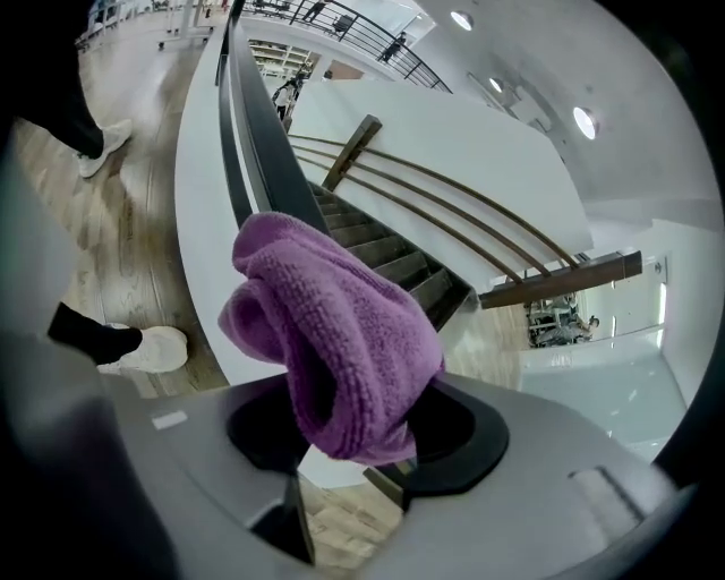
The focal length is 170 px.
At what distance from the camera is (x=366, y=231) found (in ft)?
4.971

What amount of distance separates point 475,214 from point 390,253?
732 mm

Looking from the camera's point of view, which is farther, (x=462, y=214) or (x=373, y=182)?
(x=373, y=182)

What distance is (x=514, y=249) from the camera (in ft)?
3.100

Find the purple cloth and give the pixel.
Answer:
(340, 341)

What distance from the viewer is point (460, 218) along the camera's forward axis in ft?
3.799

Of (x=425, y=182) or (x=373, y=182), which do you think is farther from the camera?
(x=373, y=182)

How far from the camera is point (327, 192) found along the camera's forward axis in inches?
77.55

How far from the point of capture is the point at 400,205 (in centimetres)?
148.0

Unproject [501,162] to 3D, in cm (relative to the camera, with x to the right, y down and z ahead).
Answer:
(92.0, -84.5, 82.0)

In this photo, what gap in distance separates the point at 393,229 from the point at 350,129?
4.320ft

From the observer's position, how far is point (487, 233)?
3.463 feet

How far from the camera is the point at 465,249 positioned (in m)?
1.208

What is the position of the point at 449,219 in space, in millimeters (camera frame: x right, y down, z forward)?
(658, -533, 1223)

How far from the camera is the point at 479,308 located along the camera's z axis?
1205 mm

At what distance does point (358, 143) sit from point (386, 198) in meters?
0.716

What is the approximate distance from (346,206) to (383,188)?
462mm

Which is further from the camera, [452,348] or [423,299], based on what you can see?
[423,299]
